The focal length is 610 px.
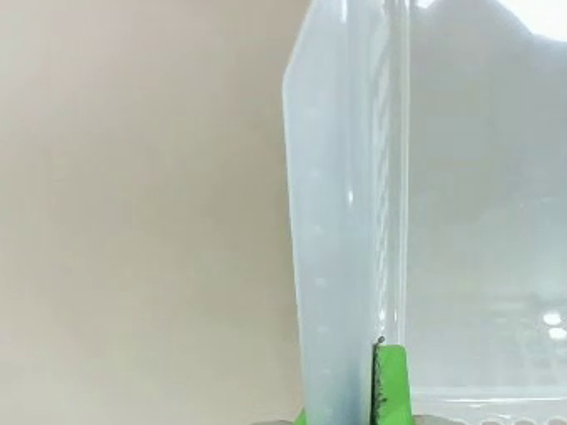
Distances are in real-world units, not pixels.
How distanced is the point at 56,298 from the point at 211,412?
10.0 centimetres

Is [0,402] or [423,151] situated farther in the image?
[0,402]

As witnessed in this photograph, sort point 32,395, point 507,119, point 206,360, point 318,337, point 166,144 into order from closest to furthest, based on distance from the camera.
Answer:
1. point 318,337
2. point 507,119
3. point 166,144
4. point 206,360
5. point 32,395

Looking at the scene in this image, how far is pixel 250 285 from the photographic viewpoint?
0.845ft

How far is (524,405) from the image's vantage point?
212mm

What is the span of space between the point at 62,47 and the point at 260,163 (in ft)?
0.33

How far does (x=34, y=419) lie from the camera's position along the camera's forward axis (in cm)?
35.9

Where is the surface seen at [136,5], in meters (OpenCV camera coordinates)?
(-0.059, -0.081, 0.225)

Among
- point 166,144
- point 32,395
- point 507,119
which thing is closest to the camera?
point 507,119

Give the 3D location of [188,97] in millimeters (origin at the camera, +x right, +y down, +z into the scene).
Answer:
(-38, -45, 233)

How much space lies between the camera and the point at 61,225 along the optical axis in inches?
11.09

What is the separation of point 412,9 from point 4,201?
224 millimetres

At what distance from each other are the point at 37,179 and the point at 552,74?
9.02 inches

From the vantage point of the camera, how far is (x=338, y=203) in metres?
0.10

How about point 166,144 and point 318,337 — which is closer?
point 318,337

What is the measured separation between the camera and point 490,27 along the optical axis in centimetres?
16.9

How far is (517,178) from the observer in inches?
7.19

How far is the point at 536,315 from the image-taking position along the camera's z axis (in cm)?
19.9

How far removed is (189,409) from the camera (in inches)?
11.85

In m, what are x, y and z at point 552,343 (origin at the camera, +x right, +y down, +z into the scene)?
(0.097, 0.049, 0.202)

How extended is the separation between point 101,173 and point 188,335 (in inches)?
3.36

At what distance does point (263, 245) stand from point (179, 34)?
0.09 m
